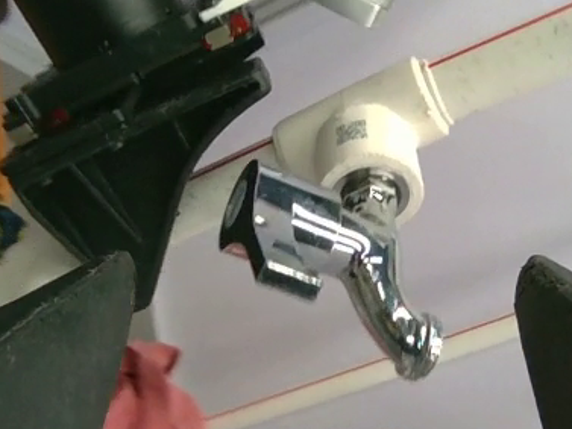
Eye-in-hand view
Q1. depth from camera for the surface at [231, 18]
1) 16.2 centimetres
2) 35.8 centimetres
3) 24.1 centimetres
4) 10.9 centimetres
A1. 3

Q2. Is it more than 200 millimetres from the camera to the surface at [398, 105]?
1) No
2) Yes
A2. 2

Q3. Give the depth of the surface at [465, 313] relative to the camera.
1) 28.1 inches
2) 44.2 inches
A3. 1

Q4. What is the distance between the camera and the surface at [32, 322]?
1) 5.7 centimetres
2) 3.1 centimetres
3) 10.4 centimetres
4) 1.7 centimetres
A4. 3

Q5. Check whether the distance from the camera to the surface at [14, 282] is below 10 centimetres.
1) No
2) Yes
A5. 1

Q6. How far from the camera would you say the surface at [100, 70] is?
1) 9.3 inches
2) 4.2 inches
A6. 1

